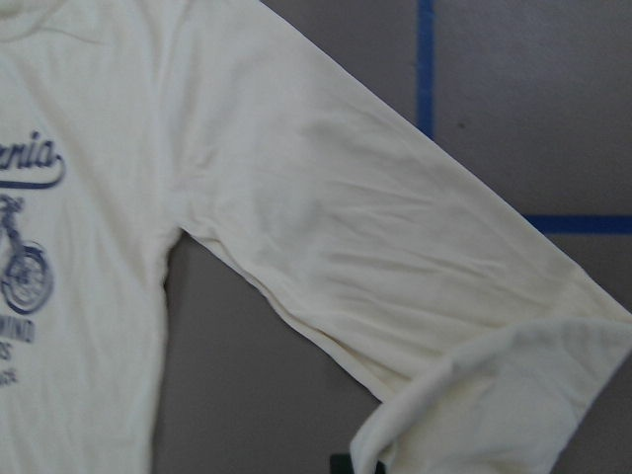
The range from the camera to the surface at 482,237 is 26.1 centimeters.
The actual distance between the surface at 482,237 and the surface at 515,224 is close to 1.9 centimeters.
The distance from the camera to the surface at 382,314 is 27.3 centimeters.
From where the picture was taken, the surface at 487,173 is about 26.3 centimeters away.
Between the surface at 292,40 and the surface at 17,188, the one that lies farther from the camera is the surface at 17,188.
In this photo, of the surface at 515,224 and the surface at 118,95, the more distant one is the surface at 118,95.
The distance from the surface at 118,95 to the surface at 17,188 is 11.2 centimeters.
A string stretched from the surface at 382,314 to the surface at 292,40 would measure 18.5 centimeters.
